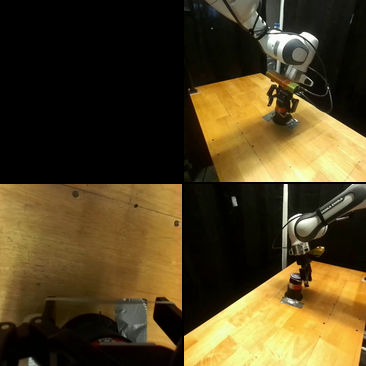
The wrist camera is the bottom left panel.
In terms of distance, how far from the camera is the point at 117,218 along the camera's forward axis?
27.1cm

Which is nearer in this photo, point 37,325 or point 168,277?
point 37,325

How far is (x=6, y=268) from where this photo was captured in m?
0.226

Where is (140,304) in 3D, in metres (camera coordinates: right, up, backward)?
(0.071, -0.042, -0.277)

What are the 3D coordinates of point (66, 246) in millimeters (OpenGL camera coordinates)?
(-34, 39, -249)

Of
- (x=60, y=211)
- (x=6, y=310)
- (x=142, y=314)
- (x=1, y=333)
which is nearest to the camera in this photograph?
(x=1, y=333)

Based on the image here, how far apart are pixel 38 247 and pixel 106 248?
0.307ft

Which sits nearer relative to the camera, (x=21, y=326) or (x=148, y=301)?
(x=21, y=326)

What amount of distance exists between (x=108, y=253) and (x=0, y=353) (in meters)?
0.206

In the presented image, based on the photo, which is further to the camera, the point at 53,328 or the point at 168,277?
the point at 168,277

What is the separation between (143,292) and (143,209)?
12.2cm

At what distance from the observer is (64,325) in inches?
9.61

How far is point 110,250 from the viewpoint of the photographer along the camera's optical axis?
26.7cm

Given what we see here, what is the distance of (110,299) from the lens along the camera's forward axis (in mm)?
265

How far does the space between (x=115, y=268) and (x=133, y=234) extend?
0.188ft

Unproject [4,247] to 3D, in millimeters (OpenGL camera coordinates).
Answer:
(-110, 36, -227)

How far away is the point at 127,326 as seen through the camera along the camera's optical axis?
27.0 centimetres

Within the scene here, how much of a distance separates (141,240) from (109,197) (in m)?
0.078

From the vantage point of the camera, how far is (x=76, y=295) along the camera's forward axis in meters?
0.251

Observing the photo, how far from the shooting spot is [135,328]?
0.274 metres

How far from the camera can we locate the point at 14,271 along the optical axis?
0.229 m

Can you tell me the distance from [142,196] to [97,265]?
12.5cm

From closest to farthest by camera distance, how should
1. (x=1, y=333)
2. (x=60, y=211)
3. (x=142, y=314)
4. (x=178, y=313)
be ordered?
(x=1, y=333), (x=178, y=313), (x=60, y=211), (x=142, y=314)
